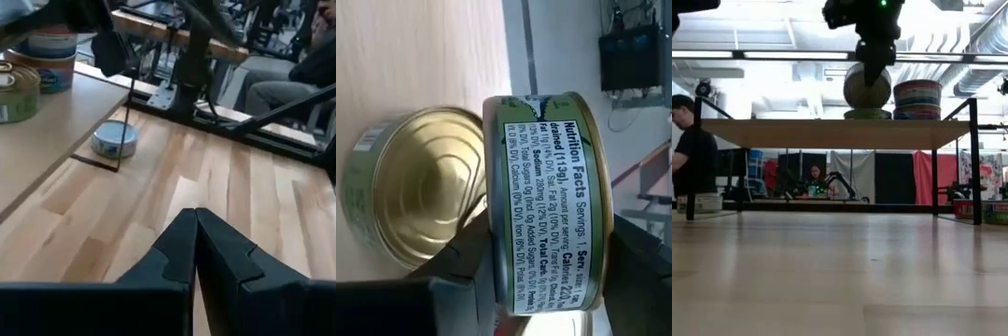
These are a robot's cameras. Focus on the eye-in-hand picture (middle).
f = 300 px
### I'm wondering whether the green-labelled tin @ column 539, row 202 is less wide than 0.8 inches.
No

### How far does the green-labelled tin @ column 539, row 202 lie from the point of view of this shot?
Somewhere near 3.2 inches.

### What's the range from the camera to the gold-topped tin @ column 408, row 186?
I'd estimate 5.5 inches.

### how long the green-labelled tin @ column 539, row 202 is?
Looks like 2.7 inches.

